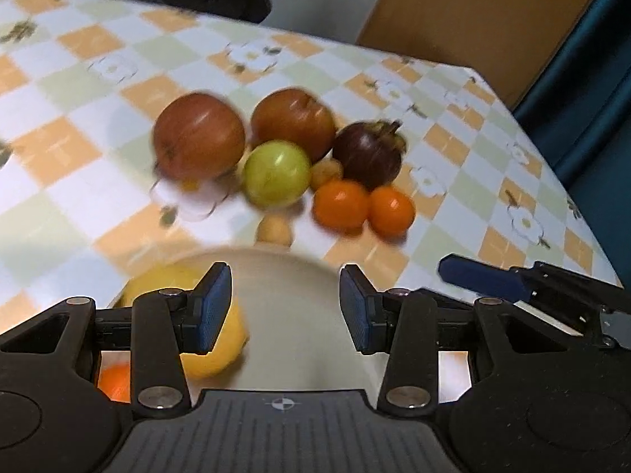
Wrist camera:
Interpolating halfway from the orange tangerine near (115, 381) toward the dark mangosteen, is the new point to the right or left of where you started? Right
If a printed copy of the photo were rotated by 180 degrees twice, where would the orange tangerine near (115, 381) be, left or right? Left
